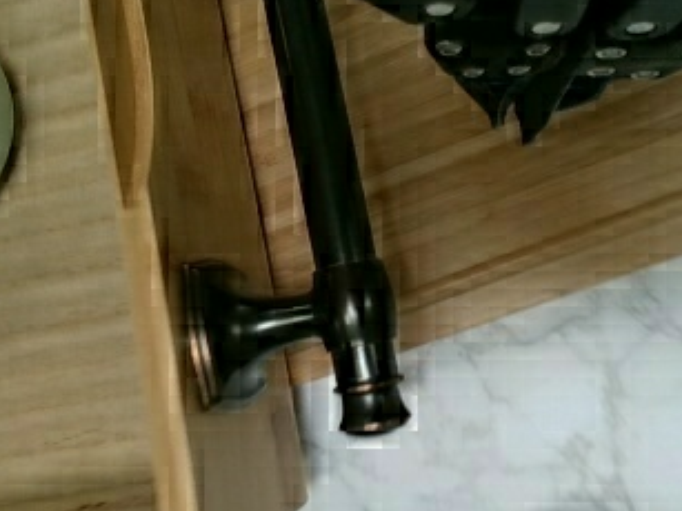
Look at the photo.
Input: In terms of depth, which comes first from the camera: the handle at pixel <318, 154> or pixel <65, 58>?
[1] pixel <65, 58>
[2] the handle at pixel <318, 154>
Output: 2
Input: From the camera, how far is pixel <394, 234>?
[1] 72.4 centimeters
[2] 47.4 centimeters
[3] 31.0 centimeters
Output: 3
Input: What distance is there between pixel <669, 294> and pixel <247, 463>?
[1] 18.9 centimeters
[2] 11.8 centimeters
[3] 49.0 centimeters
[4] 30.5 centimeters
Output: 1
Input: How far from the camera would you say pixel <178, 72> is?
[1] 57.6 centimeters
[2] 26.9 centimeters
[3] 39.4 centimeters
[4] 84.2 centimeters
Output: 2
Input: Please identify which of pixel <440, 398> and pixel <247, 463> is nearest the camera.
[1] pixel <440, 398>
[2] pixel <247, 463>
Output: 2
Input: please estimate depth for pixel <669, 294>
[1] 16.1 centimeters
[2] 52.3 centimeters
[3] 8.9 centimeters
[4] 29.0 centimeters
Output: 4
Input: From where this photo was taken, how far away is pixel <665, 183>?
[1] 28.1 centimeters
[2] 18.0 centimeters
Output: 1
